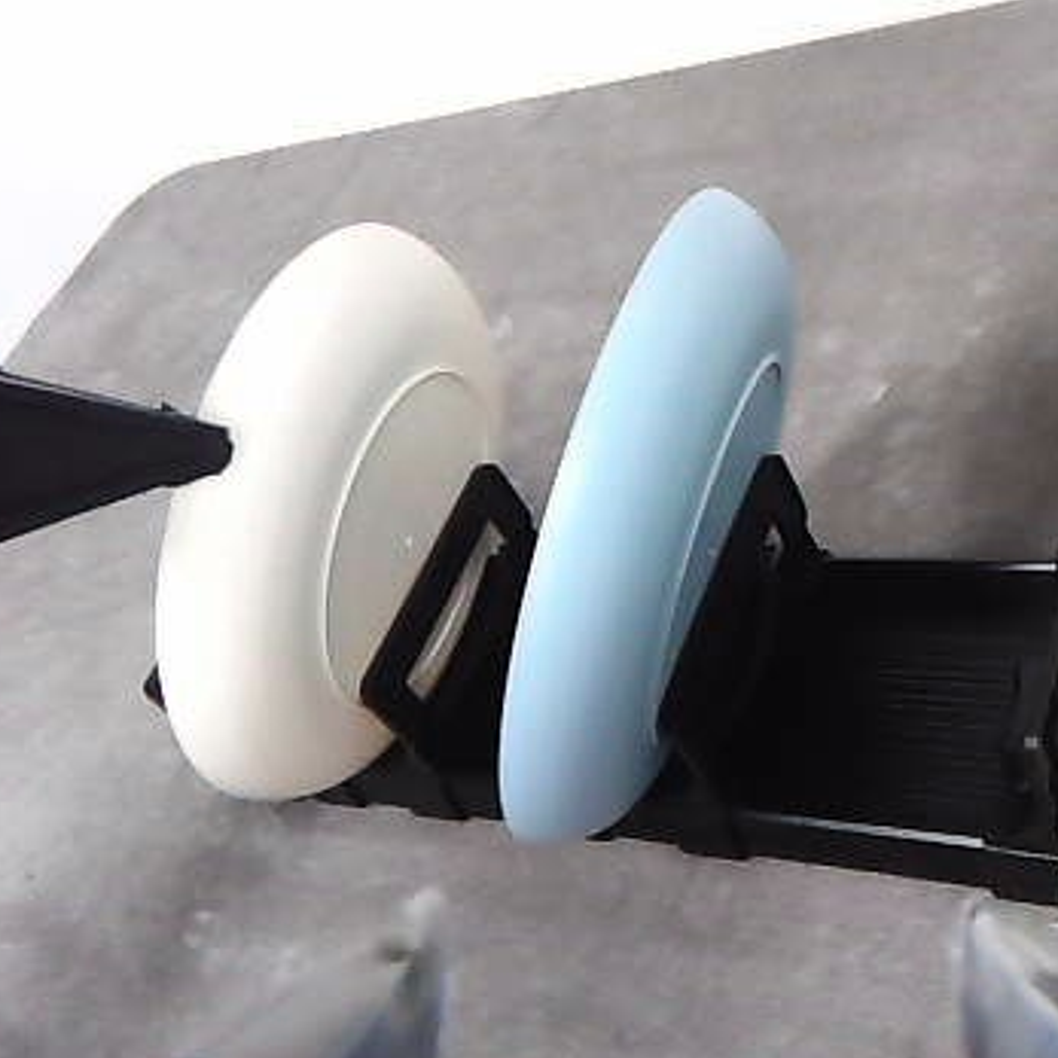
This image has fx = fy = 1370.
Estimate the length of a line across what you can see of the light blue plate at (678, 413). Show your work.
Physical span ≈ 18.0 cm
Edge pixels: (529, 840), (753, 211)
Span in the image = √((753 - 529)² + (840 - 211)²) = 668 px
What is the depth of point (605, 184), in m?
0.734
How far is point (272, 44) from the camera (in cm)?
86.8
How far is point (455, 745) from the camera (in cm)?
50.5
